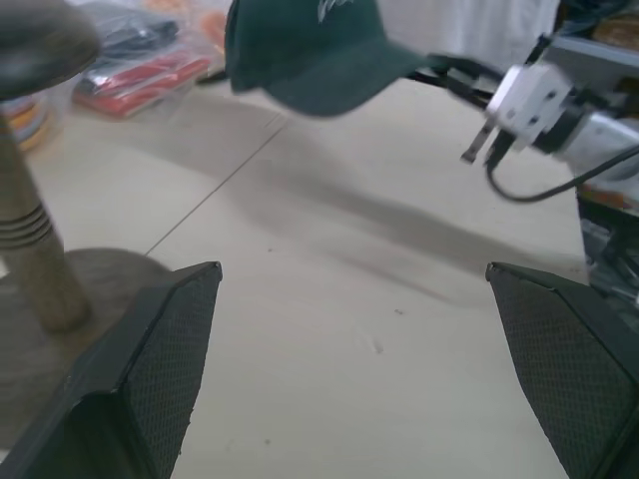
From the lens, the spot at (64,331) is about 0.259 m away.
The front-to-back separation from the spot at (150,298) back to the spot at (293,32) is 0.279 m.
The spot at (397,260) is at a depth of 0.366 m.
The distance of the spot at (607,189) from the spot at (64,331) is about 0.435 m.
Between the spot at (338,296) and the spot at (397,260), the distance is 0.073 m.
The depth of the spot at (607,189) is 0.331 m.
